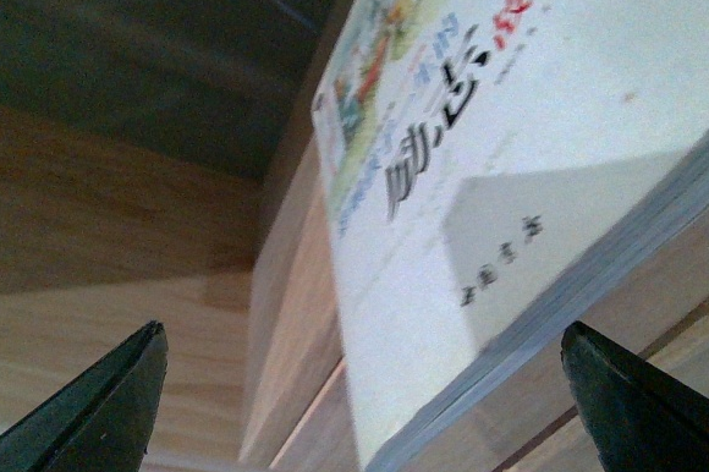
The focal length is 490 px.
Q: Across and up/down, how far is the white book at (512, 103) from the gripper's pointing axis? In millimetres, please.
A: 31 millimetres to the right, 43 millimetres up.
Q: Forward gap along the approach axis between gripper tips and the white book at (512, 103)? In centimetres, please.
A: ~2.3 centimetres.
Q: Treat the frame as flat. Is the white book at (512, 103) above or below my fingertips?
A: Above.
